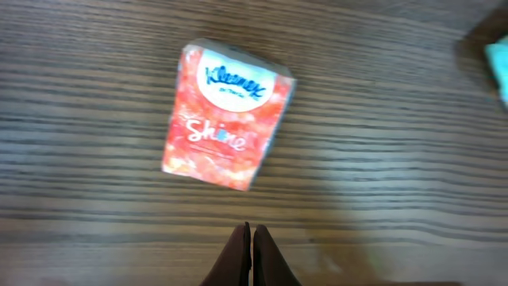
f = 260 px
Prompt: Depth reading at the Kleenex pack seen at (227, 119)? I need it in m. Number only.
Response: 0.132

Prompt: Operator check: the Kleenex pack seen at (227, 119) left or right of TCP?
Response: left

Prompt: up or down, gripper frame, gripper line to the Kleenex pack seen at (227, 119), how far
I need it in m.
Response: up by 0.027

